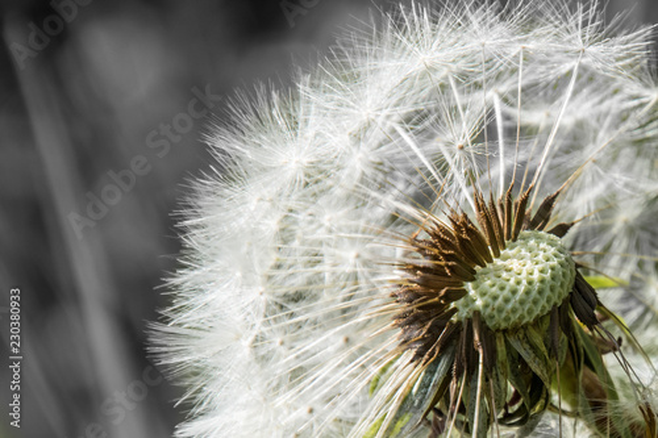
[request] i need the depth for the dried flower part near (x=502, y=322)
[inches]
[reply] approx. 3.5 inches
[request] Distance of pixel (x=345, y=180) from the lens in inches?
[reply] approx. 4.0 inches
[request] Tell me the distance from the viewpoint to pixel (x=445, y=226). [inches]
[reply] approx. 3.7 inches
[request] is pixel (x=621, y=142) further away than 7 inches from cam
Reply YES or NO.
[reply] NO
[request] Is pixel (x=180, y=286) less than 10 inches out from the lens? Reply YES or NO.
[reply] YES
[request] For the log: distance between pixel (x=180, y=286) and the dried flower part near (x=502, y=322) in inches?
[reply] approx. 1.4 inches
